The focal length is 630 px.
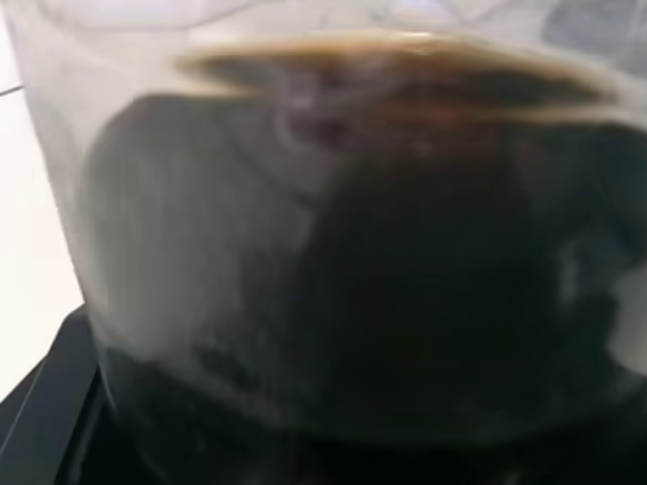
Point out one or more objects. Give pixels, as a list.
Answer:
- drink [397,311]

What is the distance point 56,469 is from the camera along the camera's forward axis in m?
0.059

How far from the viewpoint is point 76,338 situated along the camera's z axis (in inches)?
2.67

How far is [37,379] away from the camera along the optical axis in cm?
7.2

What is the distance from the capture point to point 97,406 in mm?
64

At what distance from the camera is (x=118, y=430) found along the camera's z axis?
2.46 inches

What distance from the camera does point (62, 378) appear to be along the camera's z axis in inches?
2.67

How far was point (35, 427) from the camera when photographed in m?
0.064

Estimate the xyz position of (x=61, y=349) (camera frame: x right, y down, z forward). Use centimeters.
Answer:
(-3.0, 1.2, 7.1)

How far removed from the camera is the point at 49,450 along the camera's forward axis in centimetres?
6.1
